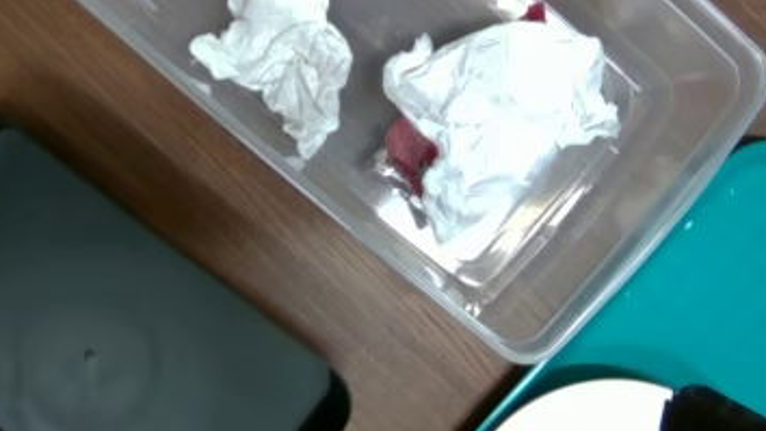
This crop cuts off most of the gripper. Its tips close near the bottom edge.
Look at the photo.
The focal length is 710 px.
What's the spacing between the jaw tips and the plate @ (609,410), in millimeters? Roughly 380 millimetres
